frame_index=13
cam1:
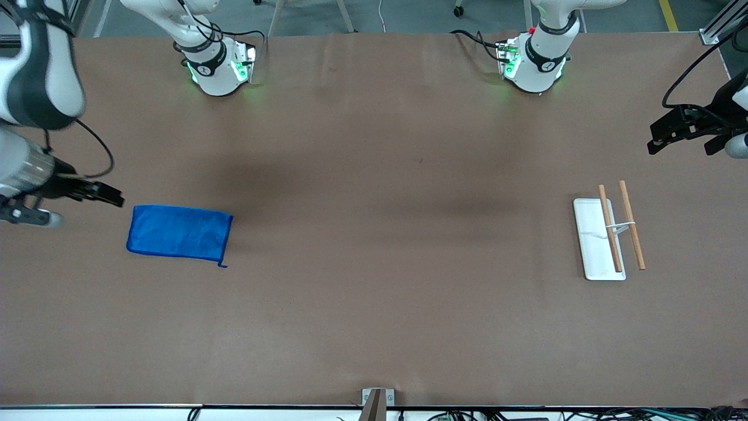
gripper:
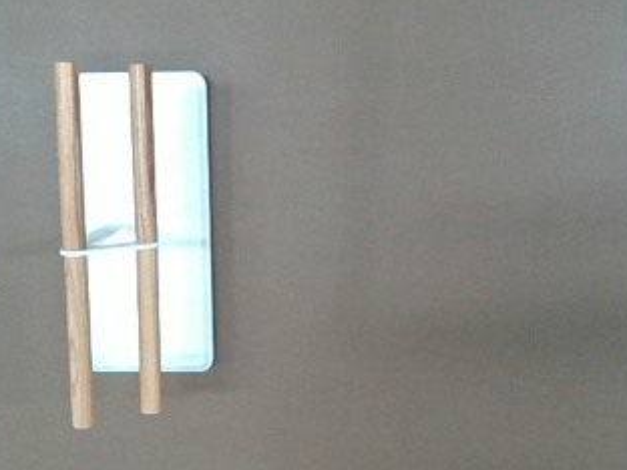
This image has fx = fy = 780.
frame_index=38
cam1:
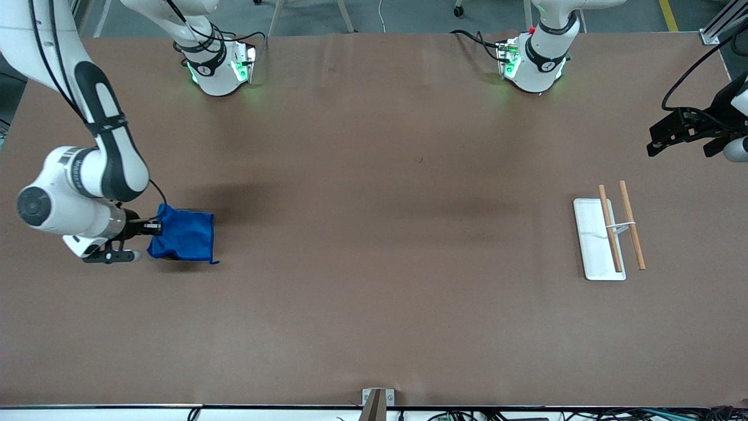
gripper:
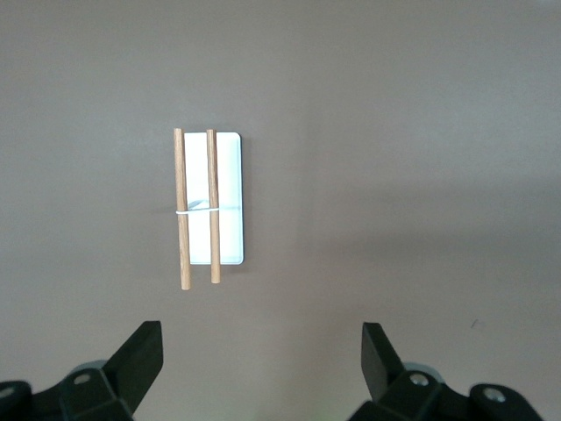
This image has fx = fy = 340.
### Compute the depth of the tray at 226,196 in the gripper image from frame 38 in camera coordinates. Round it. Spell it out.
Sixty-one centimetres.

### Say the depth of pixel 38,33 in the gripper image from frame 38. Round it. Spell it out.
Fifty-eight centimetres.

